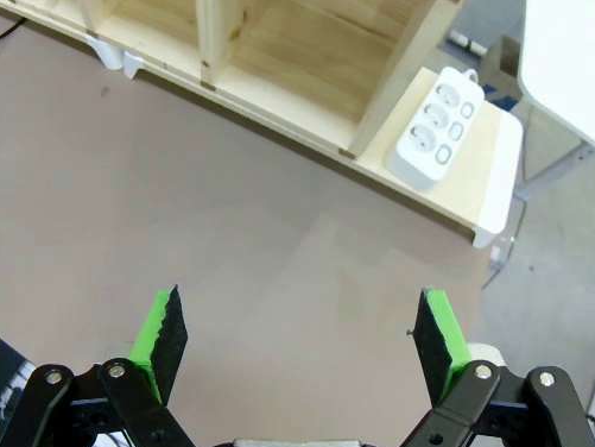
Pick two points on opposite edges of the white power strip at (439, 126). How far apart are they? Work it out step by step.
True size ~ 7.0 cm
Opposite edges: (416, 111), (462, 141)
Size in the image = sqrt((462 - 416)**2 + (141 - 111)**2) = 55 px
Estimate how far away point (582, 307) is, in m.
1.49
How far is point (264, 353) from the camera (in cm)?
47.4
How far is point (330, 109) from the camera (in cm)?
52.3
